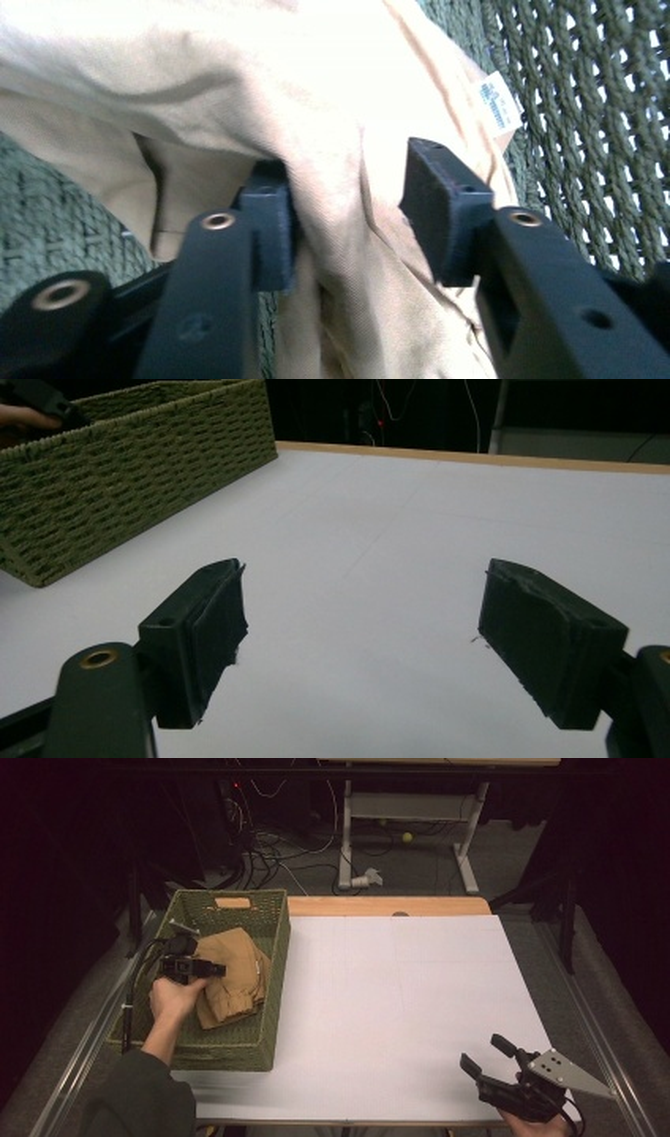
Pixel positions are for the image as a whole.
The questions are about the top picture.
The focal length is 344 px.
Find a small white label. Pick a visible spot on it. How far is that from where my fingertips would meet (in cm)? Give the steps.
Where the fingertips would meet: at (350, 174), depth ~ 10.8 cm
Small white label: at (496, 99), depth ~ 17.9 cm
Forward = object depth - fingertip depth = 17.9 - 10.8 = 7.1 cm
Right of the fingertips ~ 8.0 cm
Down from the fingertips ~ -4.2 cm
Total distance = sqrt(forward**2 + right**2 + down**2) = sqrt(7.1**2 + 8.0**2 + (-4.2)**2) = 11.5 cm
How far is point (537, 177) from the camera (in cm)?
18.6
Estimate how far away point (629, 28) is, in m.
0.135
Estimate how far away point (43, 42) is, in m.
0.089
